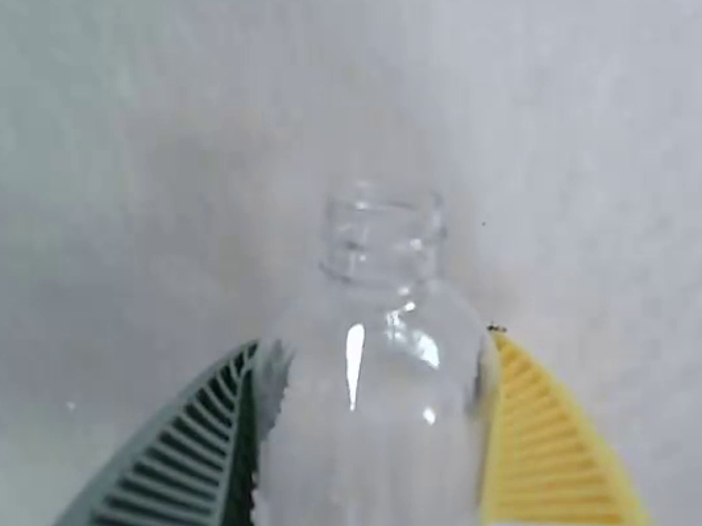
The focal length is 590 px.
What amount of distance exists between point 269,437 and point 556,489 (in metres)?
0.06

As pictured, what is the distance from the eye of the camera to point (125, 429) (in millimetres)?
148

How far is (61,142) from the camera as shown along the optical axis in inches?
5.11

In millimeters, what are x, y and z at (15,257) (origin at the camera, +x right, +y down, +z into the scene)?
(-77, -1, 137)

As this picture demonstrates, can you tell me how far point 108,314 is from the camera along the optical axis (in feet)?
0.46

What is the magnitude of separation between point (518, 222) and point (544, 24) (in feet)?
0.14

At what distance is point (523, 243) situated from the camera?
136 mm

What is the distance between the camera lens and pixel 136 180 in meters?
0.13

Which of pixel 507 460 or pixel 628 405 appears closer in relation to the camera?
pixel 507 460

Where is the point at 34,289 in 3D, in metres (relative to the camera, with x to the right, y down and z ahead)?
(-0.074, 0.006, 0.139)

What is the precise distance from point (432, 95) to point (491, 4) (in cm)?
2.1

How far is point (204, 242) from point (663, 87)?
10.6cm

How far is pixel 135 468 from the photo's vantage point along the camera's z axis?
0.340ft

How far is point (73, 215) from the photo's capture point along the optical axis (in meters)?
0.13

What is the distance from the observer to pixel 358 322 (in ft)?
0.46

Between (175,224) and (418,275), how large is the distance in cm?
5.8

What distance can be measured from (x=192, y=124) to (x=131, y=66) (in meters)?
0.02

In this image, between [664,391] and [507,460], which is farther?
[664,391]

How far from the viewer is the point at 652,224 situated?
0.13 metres

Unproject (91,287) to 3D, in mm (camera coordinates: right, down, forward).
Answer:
(-60, 6, 138)
